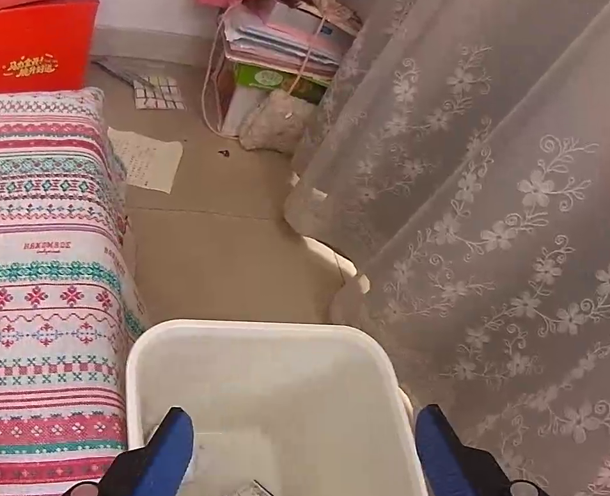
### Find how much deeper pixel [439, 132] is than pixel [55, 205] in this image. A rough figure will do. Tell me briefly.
I'd say 257 mm.

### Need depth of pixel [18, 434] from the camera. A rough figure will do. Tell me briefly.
Its depth is about 173 mm.

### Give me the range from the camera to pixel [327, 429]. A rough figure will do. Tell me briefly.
Roughly 378 mm.

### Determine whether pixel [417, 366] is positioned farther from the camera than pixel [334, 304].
No

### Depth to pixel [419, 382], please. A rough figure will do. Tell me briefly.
Around 552 mm.

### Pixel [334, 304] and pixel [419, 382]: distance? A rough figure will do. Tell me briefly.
~184 mm

